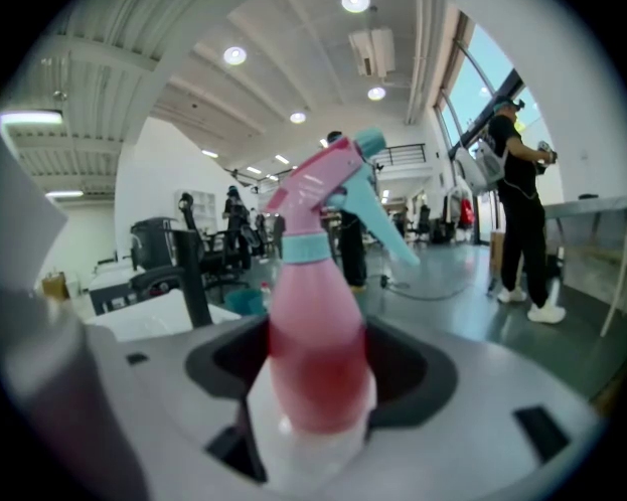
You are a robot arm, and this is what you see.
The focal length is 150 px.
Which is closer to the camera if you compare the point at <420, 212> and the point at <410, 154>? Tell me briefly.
Should be the point at <420, 212>.

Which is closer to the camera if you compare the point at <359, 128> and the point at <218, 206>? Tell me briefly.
Should be the point at <218, 206>.

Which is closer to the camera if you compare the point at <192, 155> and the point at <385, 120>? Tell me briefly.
Should be the point at <192, 155>.

